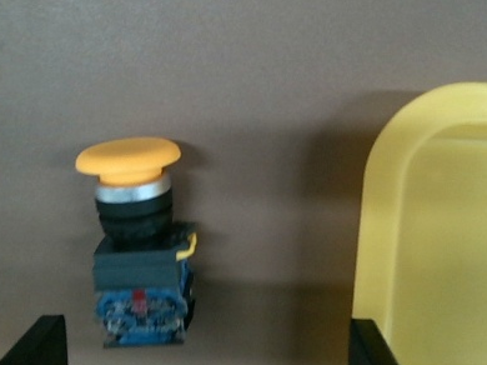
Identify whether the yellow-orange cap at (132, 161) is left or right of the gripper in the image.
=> left
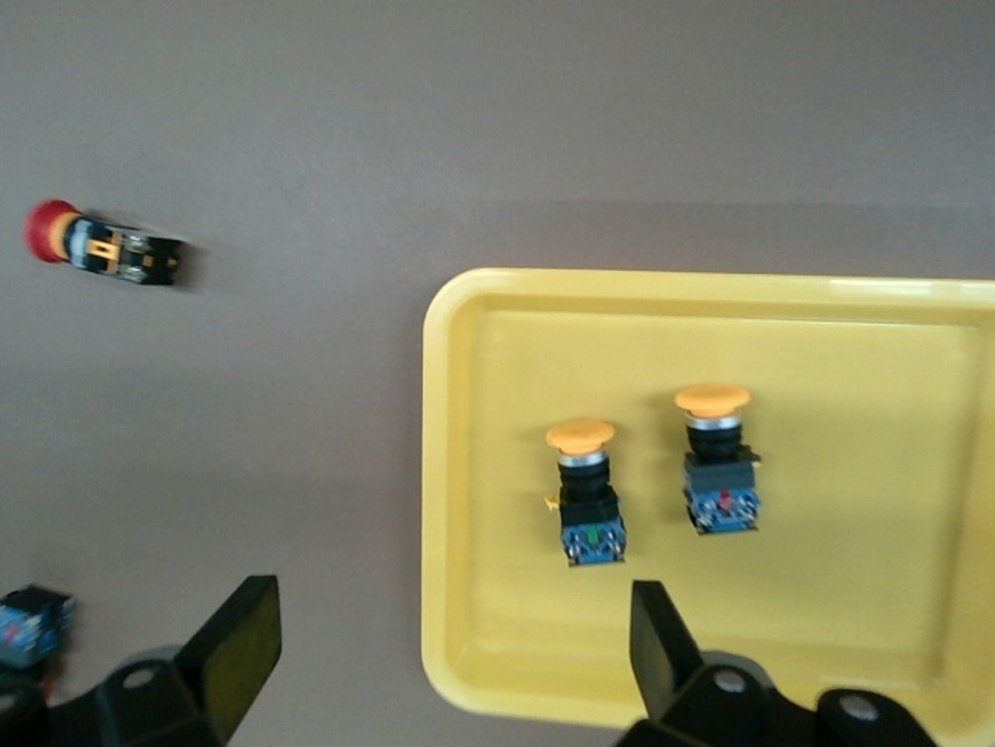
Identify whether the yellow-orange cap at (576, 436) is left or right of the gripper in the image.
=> right
